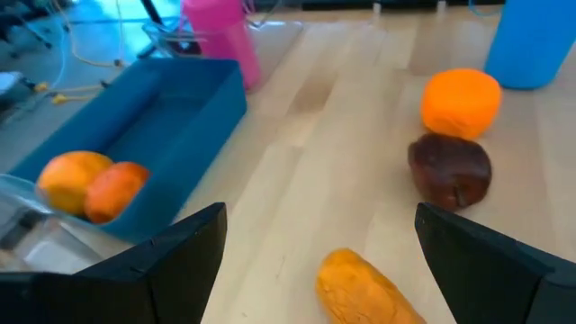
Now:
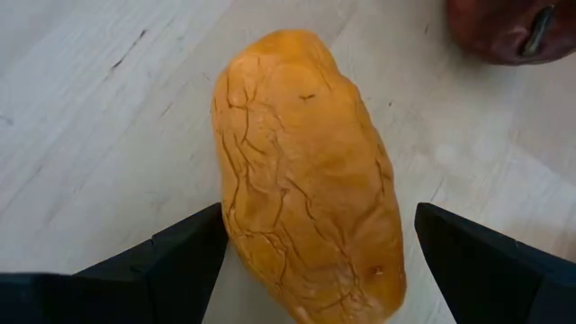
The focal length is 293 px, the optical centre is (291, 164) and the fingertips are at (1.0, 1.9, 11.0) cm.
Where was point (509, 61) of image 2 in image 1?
[456, 208]
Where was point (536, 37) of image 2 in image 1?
[460, 198]
